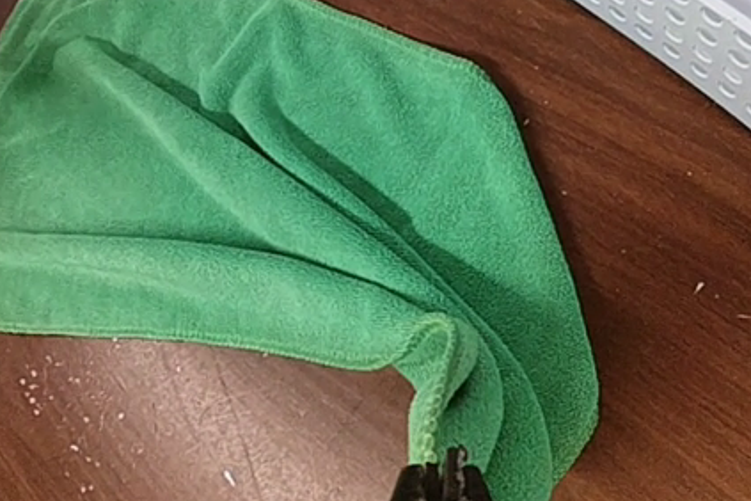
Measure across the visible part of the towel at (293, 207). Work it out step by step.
Actual size ≈ 17.4 cm
Endpoints: (237, 347), (368, 22)
Size in pixels = √((368 − 237)² + (347 − 22)²) = 350 px
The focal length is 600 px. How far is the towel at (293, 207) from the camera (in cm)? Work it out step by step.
Distance = focal length × actual size / size in pixels = 600 × 17.4 / 350 = 29.8 cm
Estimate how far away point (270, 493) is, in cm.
24.7
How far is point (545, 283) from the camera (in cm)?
24.2
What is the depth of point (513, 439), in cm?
20.8
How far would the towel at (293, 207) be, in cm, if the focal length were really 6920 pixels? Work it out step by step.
Distance = focal length × actual size / size in pixels = 6920 × 17.4 / 350 = 344.0 cm
